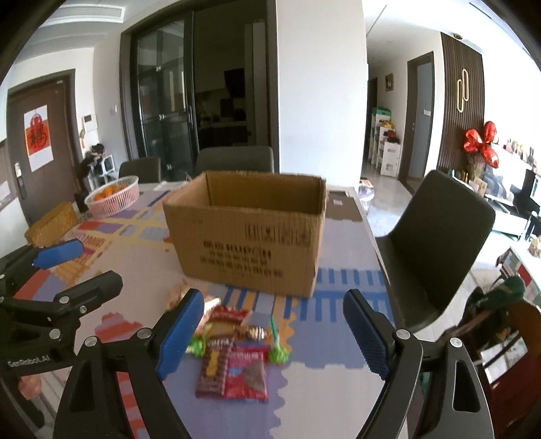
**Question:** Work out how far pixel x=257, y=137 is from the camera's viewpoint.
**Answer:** Looking through the camera, pixel x=257, y=137 is about 160.0 cm away.

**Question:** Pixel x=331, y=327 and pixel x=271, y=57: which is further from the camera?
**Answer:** Checking pixel x=331, y=327 against pixel x=271, y=57, the farther from the camera turns out to be pixel x=271, y=57.

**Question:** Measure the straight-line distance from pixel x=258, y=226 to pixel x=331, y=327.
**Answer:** The straight-line distance between pixel x=258, y=226 and pixel x=331, y=327 is 17.8 cm.

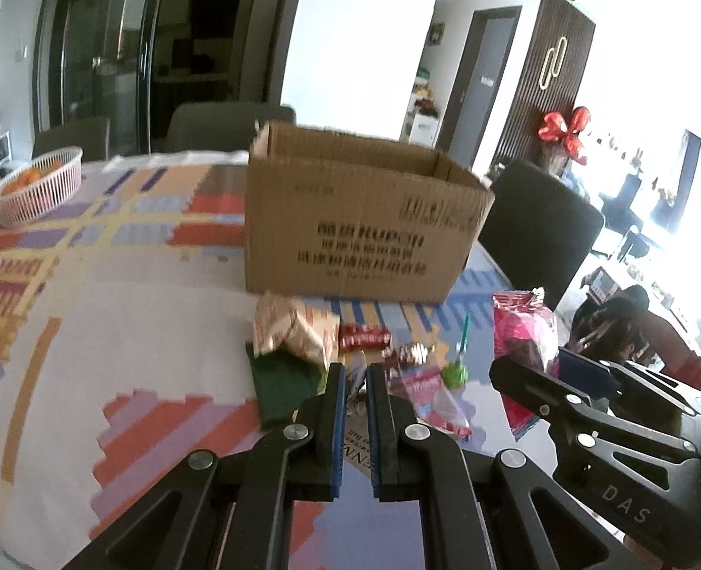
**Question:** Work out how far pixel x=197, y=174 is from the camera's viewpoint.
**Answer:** Looking through the camera, pixel x=197, y=174 is about 54.8 cm away.

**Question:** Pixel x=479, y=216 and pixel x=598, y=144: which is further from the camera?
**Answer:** Checking pixel x=479, y=216 against pixel x=598, y=144, the farther from the camera turns out to be pixel x=598, y=144.

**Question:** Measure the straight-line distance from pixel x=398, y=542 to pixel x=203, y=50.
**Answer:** The straight-line distance between pixel x=398, y=542 and pixel x=203, y=50 is 390.9 cm.

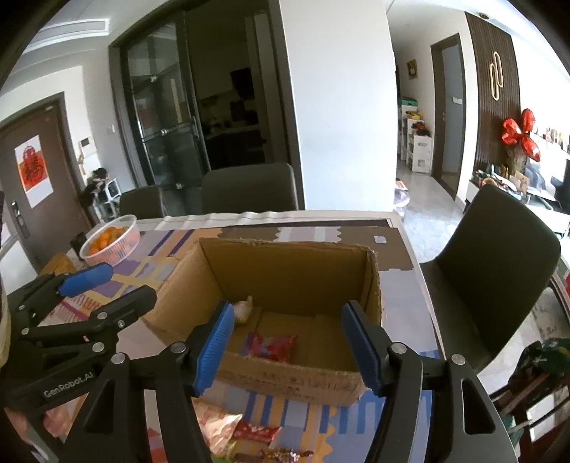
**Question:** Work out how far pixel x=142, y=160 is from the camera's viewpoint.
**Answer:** Looking through the camera, pixel x=142, y=160 is about 159.0 cm away.

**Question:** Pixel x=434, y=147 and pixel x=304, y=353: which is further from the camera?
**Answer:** Checking pixel x=434, y=147 against pixel x=304, y=353, the farther from the camera turns out to be pixel x=434, y=147.

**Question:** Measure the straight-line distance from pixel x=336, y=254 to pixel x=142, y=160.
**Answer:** The straight-line distance between pixel x=336, y=254 and pixel x=142, y=160 is 209.8 cm.

